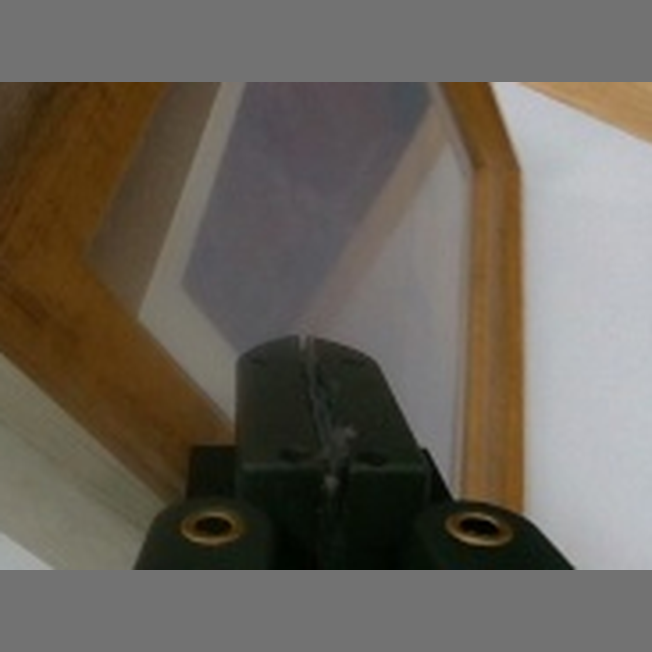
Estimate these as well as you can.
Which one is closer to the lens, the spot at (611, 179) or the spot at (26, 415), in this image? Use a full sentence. Comparing the spot at (611, 179) and the spot at (26, 415), the smaller distance from the camera belongs to the spot at (26, 415).
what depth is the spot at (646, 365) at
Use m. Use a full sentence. By my estimate, the spot at (646, 365) is 0.284 metres from the camera.
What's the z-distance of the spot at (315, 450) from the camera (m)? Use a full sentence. The spot at (315, 450) appears at a camera distance of 0.082 metres.
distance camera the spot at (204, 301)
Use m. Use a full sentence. The distance from the camera to the spot at (204, 301) is 0.112 metres.
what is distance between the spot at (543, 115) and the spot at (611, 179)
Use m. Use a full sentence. The real-world distance between the spot at (543, 115) and the spot at (611, 179) is approximately 0.053 metres.
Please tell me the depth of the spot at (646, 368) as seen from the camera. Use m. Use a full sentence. By my estimate, the spot at (646, 368) is 0.283 metres from the camera.
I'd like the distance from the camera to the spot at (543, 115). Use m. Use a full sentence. From the lens, the spot at (543, 115) is about 0.385 metres away.
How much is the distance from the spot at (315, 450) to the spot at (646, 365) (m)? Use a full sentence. Going straight from the spot at (315, 450) to the spot at (646, 365) covers 0.230 metres.
